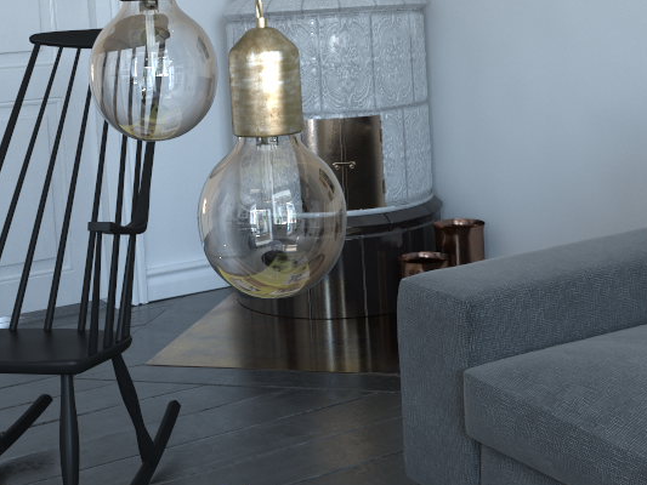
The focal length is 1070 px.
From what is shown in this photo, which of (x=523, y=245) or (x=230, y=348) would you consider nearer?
(x=230, y=348)

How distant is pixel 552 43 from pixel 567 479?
1.84m

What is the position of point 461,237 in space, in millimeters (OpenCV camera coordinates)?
(453, -22, 3573)

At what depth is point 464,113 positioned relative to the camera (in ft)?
12.2

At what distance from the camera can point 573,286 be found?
6.84 ft

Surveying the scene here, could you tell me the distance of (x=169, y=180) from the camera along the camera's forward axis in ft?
12.9

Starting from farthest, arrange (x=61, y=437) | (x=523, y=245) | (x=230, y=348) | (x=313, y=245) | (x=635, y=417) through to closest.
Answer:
(x=523, y=245) > (x=230, y=348) > (x=61, y=437) > (x=635, y=417) > (x=313, y=245)

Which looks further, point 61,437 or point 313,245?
point 61,437

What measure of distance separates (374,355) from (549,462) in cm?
145

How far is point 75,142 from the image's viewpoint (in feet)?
12.4

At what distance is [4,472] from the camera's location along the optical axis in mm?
2531

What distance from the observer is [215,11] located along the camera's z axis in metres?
3.93

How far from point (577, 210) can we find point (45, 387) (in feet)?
5.44

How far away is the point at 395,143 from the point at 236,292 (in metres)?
0.87

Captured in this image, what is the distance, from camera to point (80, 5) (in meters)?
3.71

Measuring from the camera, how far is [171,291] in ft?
13.1

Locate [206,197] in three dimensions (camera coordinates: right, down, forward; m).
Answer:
(-0.06, -0.02, 0.52)

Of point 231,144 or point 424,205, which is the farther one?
point 231,144

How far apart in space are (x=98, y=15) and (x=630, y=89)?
5.94 feet

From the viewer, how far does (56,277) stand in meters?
2.50

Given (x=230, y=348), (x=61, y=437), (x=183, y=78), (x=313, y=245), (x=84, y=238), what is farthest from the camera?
(x=84, y=238)

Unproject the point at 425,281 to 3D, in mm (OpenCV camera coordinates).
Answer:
(193, 72, 2084)

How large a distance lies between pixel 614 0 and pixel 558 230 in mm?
758
